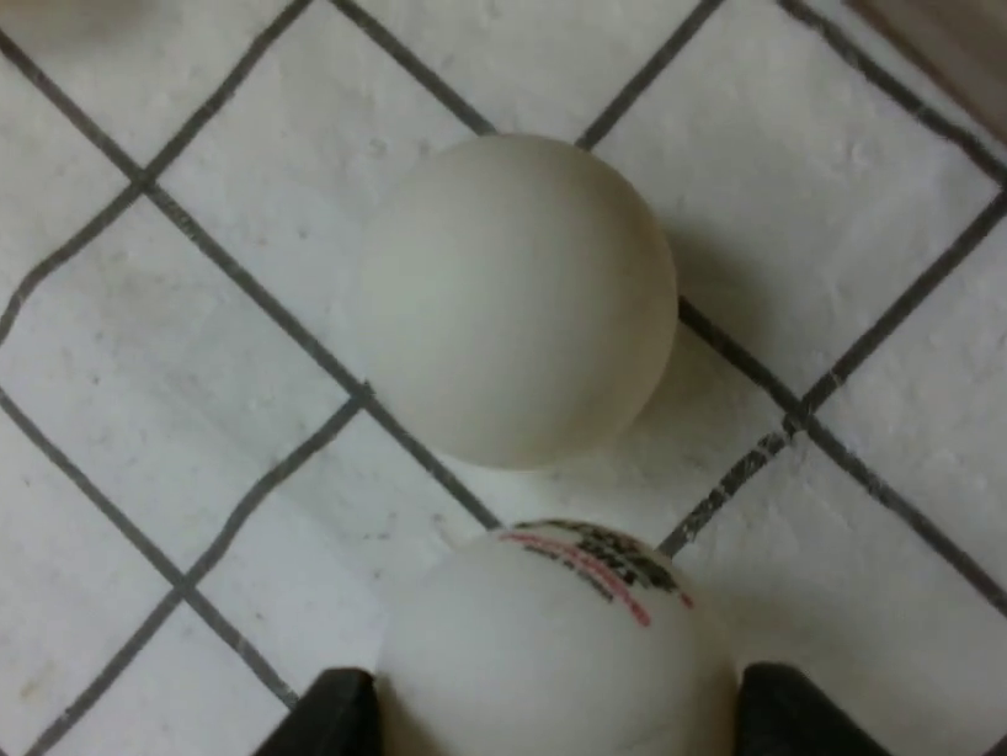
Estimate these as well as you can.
What's the depth to the ball at column 513, row 321 (centimetres)?
12.3 centimetres
the ball at column 513, row 321 how wide
Answer in centimetres.
3.7 centimetres
